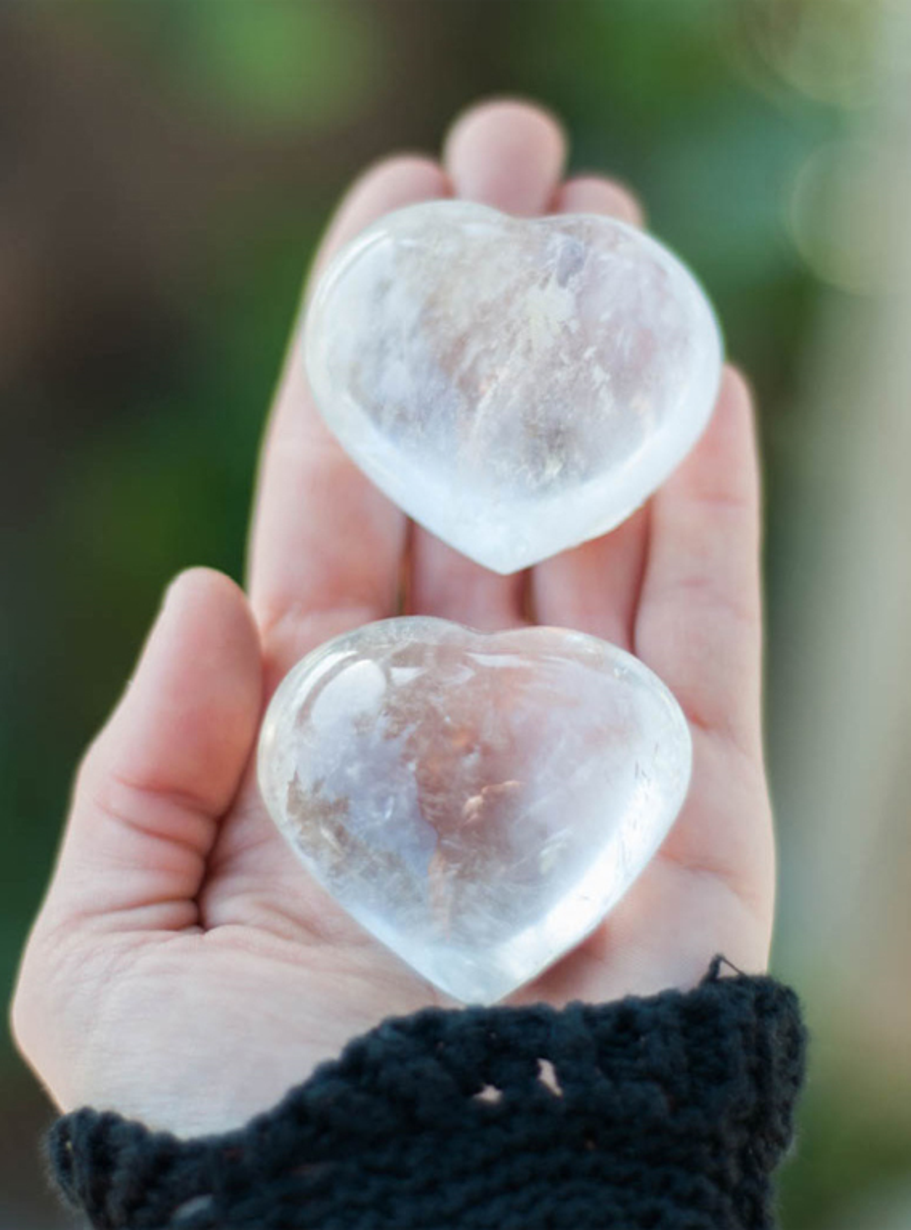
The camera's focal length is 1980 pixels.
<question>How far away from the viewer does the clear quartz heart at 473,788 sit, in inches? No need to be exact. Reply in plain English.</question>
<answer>The clear quartz heart at 473,788 sits 11 in from the camera.</answer>
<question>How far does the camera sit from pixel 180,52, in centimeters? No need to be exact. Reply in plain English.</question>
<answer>The distance between the lens and pixel 180,52 is 39 cm.</answer>
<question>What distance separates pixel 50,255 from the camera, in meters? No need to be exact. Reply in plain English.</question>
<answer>The estimated depth of pixel 50,255 from the camera is 0.39 m.</answer>
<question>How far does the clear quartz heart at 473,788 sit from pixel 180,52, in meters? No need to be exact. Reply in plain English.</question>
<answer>The distance from pixel 180,52 to the clear quartz heart at 473,788 is 0.18 m.</answer>
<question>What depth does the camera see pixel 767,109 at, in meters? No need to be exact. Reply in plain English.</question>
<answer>The estimated depth of pixel 767,109 from the camera is 0.41 m.</answer>
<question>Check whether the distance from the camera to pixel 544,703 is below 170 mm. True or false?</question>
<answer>False.</answer>
